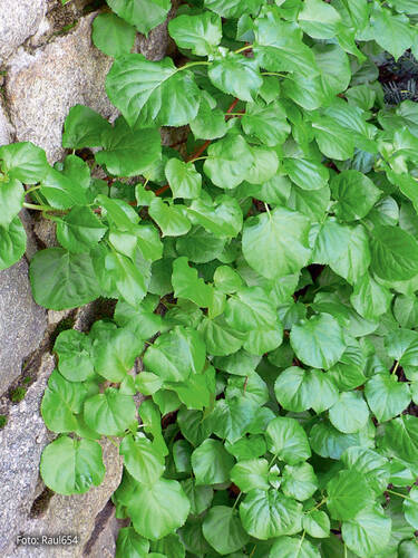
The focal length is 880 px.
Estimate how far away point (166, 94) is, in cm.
90.6
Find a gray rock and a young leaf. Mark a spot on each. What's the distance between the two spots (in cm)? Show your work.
Gray rock: pixel (56, 86), depth ~ 90.6 cm
Young leaf: pixel (71, 465), depth ~ 96.9 cm
Offset in the image plane ~ 40.4 cm
Depth offset = 96.9 - 90.6 = 6.3 cm
Distance = sqrt(offset in the image plane**2 + depth offset**2) = sqrt(40.4**2 + 6.3**2) = 40.9 cm
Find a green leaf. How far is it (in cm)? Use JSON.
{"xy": [152, 92], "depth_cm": 90.3}
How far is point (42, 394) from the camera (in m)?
0.963
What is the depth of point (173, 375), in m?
0.997
